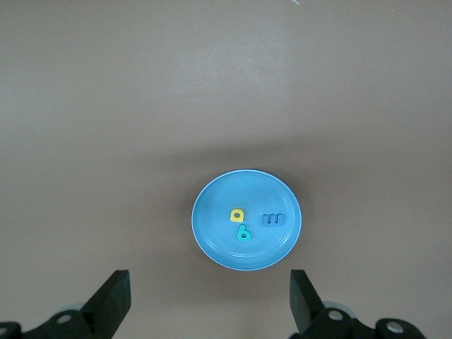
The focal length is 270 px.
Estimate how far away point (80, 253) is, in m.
0.545
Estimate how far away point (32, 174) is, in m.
0.507
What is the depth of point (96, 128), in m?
0.483
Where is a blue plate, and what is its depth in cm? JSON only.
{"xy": [247, 213], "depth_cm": 50.8}
